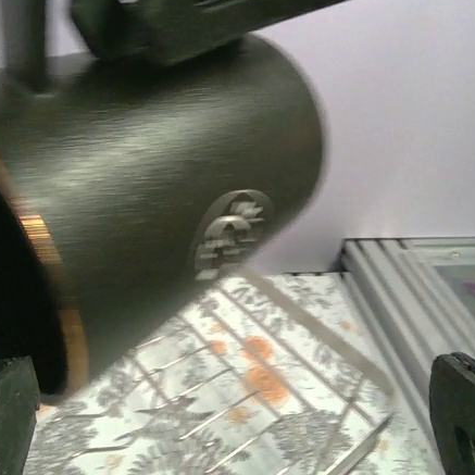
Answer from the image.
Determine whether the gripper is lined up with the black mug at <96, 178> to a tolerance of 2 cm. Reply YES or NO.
NO
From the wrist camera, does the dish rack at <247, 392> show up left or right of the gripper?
Right, that's it.
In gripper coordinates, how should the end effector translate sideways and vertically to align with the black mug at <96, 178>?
It's 0.026 m left and 0.039 m up.
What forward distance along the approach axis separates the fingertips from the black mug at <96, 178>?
Estimated 0.014 m.
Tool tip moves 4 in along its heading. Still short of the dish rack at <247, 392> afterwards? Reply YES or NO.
YES
